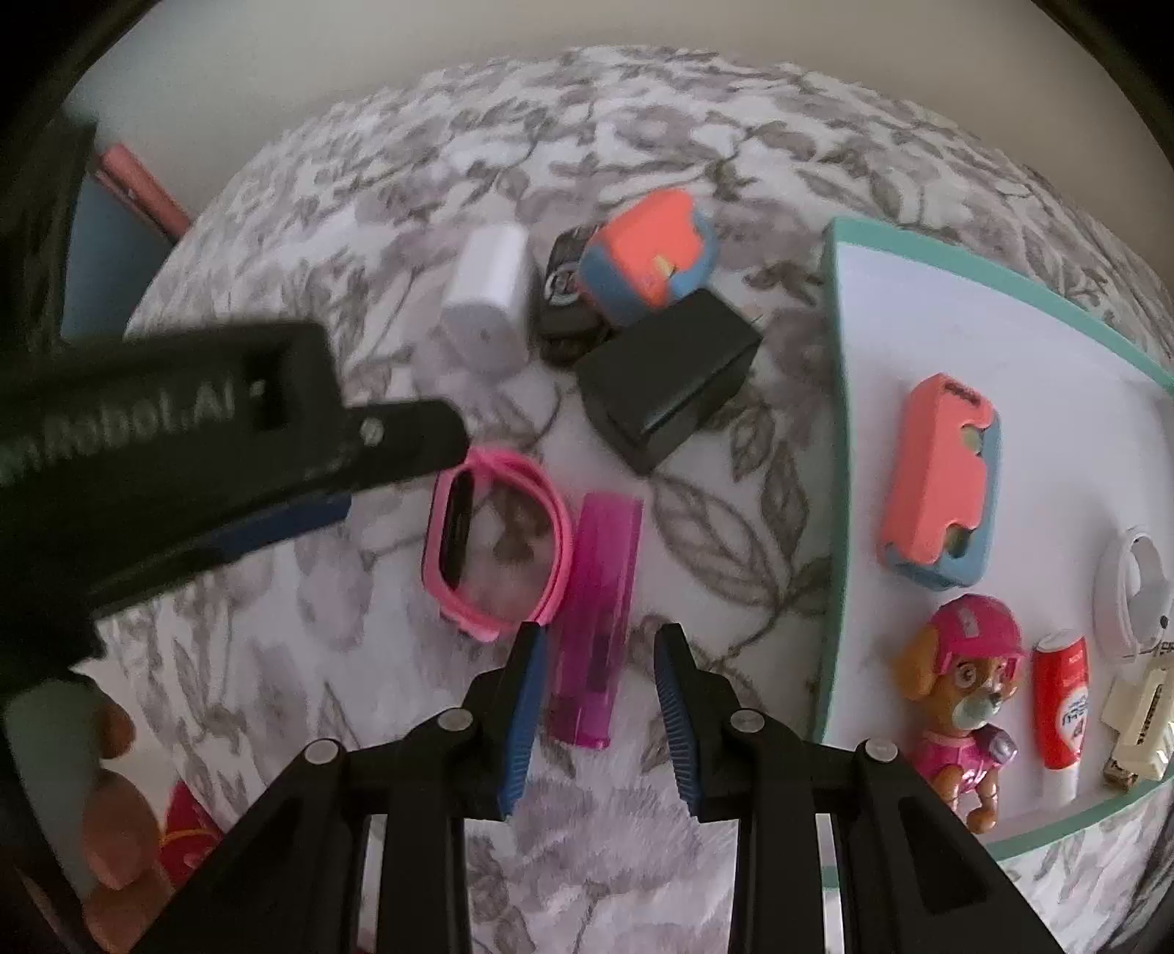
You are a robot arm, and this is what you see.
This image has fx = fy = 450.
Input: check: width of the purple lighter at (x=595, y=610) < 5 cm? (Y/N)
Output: Y
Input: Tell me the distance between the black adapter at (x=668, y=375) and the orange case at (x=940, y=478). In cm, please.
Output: approximately 9.1 cm
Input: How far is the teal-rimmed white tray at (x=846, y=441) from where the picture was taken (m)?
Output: approximately 0.115 m
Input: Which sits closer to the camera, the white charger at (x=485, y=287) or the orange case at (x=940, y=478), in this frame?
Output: the orange case
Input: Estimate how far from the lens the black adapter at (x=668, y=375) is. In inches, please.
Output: approximately 4.6 in
